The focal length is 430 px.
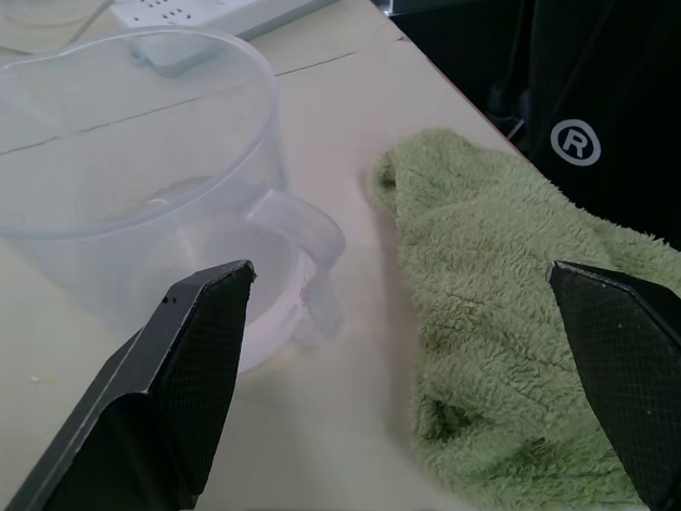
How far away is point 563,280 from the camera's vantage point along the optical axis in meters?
0.10

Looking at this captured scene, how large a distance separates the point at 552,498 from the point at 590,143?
0.34 meters

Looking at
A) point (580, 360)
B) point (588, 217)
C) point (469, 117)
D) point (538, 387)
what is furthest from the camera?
point (469, 117)

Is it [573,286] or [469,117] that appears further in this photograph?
[469,117]

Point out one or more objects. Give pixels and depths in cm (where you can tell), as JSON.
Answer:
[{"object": "green cloth", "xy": [502, 331], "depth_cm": 13.4}, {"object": "frosted jug", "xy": [145, 178]}]

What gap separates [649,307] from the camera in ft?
0.23

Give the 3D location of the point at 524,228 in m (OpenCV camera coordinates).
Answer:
(0.069, -0.010, 0.160)

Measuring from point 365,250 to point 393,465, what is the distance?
0.10 m

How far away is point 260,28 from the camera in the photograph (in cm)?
35.3

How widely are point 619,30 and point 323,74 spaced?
225 mm

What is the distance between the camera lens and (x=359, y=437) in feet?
0.50

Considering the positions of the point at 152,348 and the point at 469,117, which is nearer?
the point at 152,348

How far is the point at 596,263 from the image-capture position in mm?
151

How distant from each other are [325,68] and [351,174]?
12.3cm

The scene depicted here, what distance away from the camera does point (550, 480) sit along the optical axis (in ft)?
0.41

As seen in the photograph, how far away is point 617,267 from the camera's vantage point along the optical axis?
0.511ft

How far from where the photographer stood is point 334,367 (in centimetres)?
17.2

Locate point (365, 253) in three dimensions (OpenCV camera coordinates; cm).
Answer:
(1.2, -0.1, 20.6)
